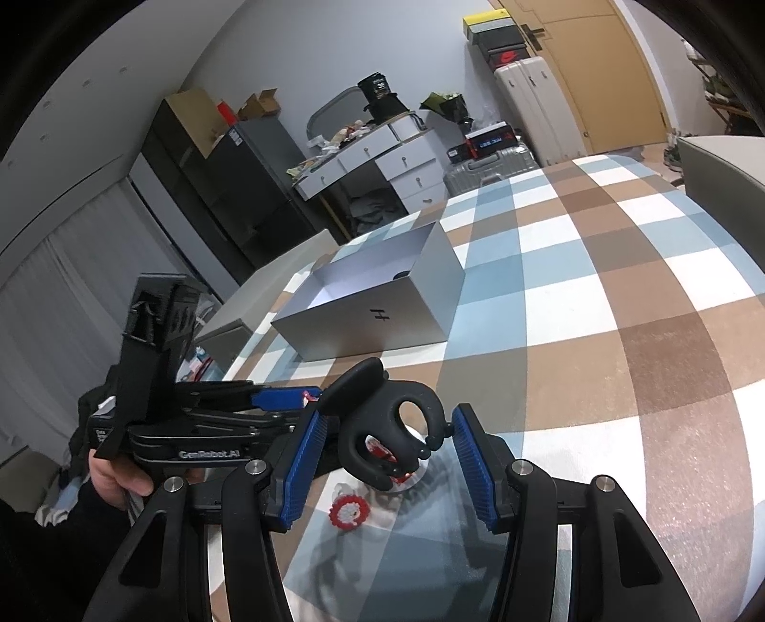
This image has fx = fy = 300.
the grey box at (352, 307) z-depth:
239 mm
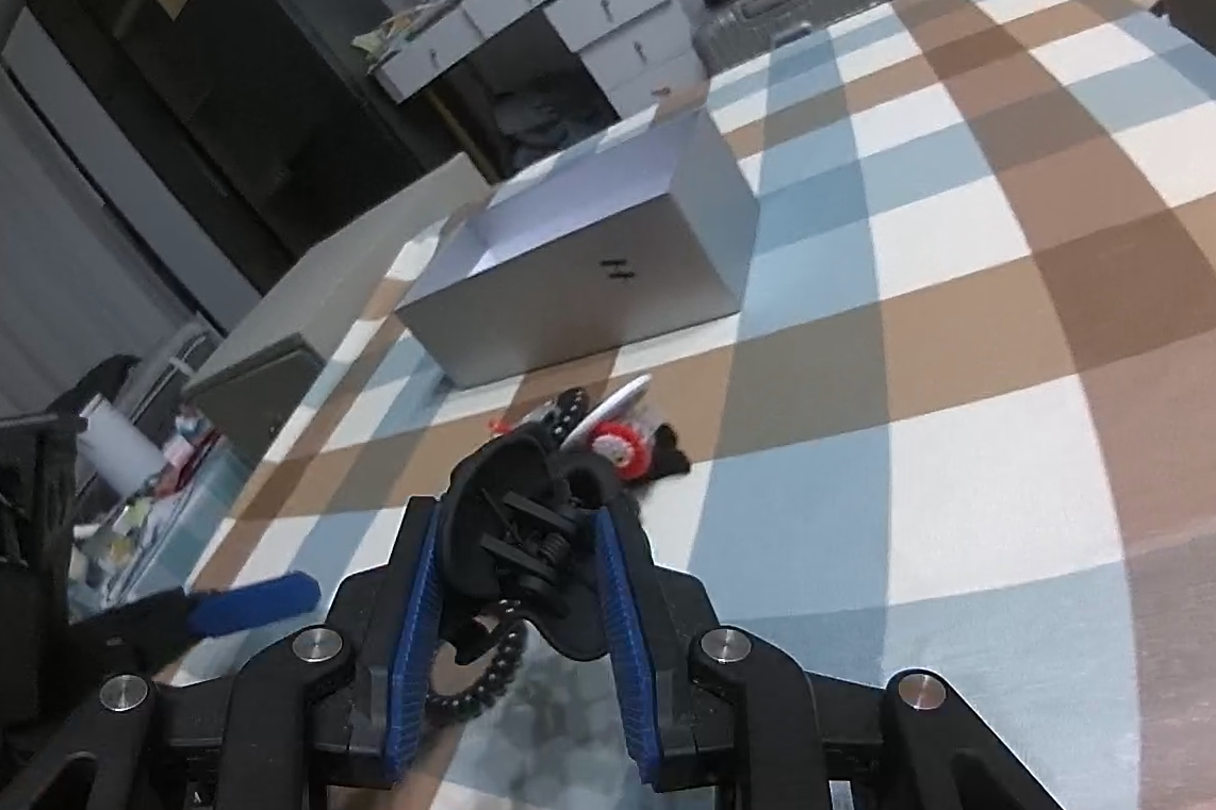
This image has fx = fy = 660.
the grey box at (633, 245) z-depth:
274 mm
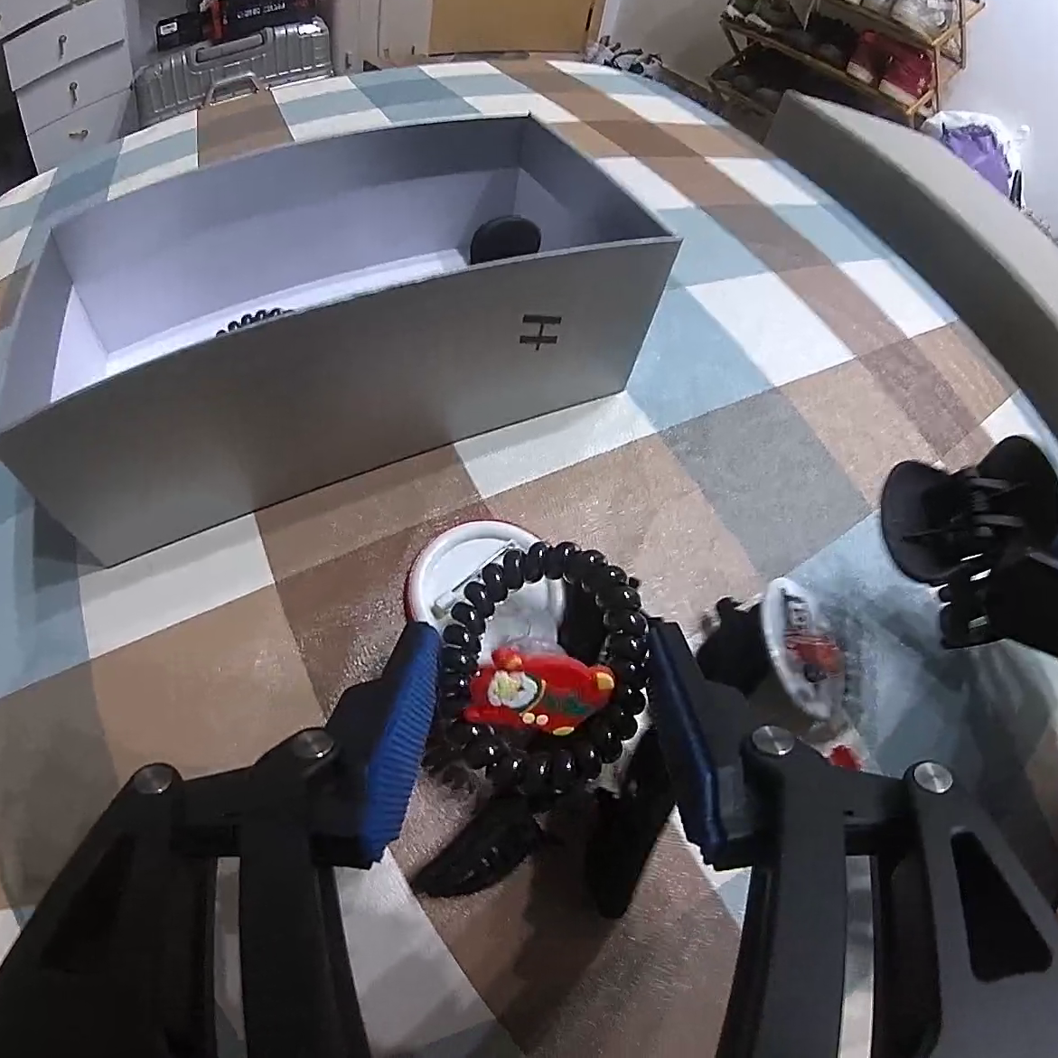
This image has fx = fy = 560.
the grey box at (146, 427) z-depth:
101 mm
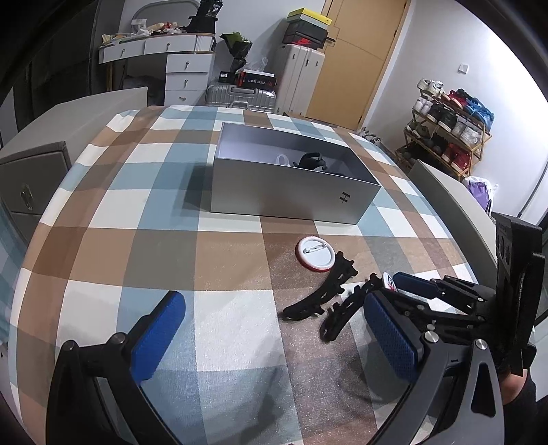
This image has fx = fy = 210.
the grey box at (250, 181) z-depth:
191 mm
